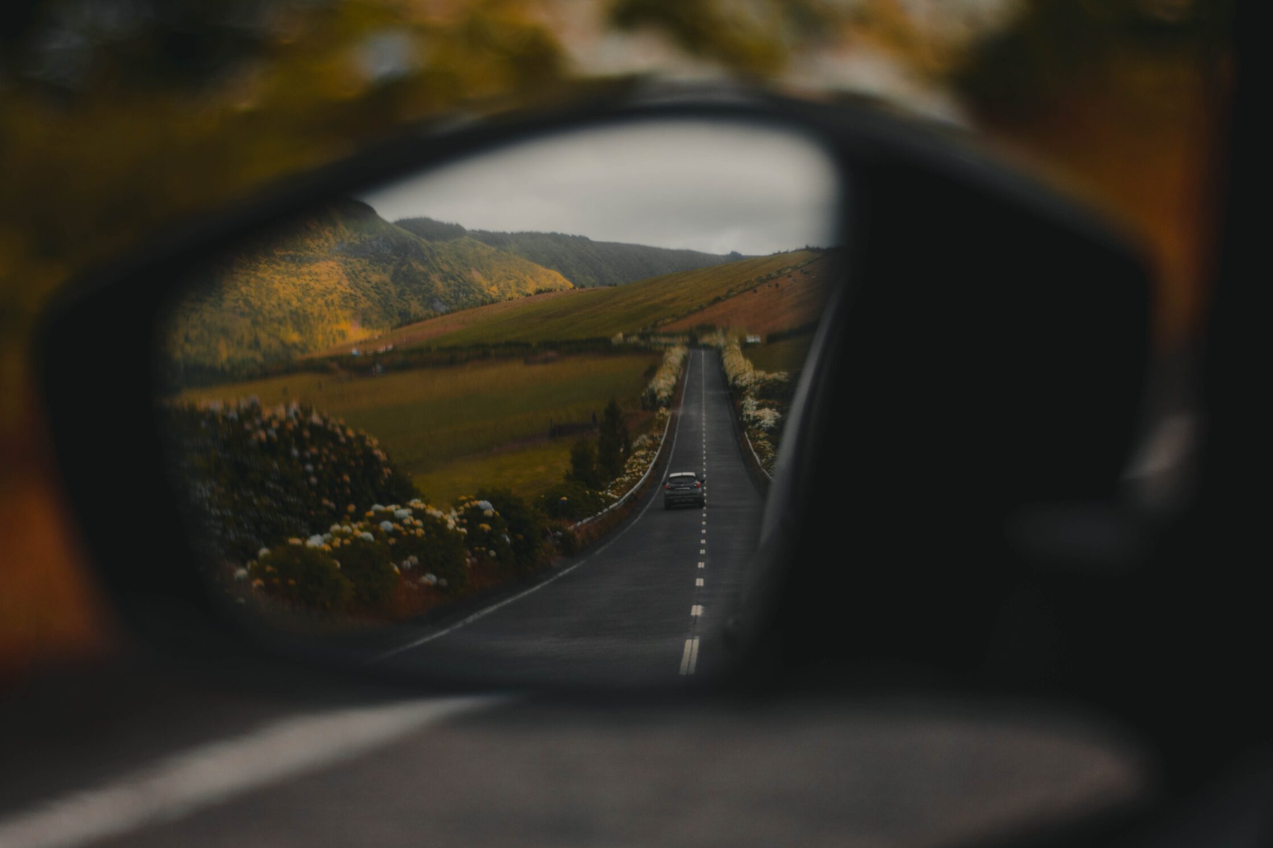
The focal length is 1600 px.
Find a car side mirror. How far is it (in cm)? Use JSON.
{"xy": [570, 392], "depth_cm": 33.5}
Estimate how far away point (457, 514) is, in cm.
33.8
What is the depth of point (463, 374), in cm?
33.6
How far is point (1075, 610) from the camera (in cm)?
30.7
